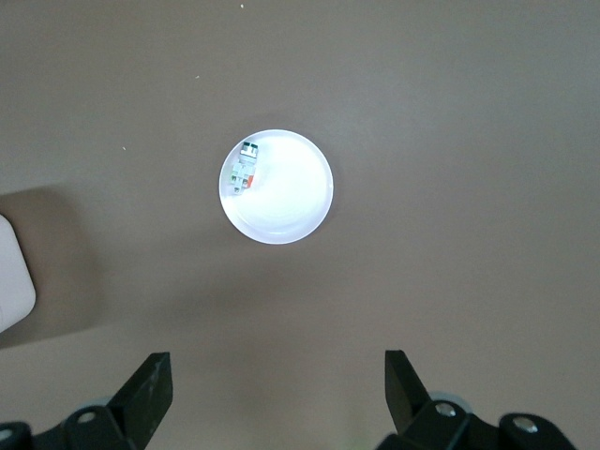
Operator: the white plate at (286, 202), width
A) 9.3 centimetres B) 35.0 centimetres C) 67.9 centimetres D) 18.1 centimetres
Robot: D) 18.1 centimetres
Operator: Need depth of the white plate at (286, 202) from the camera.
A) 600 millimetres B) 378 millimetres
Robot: A) 600 millimetres
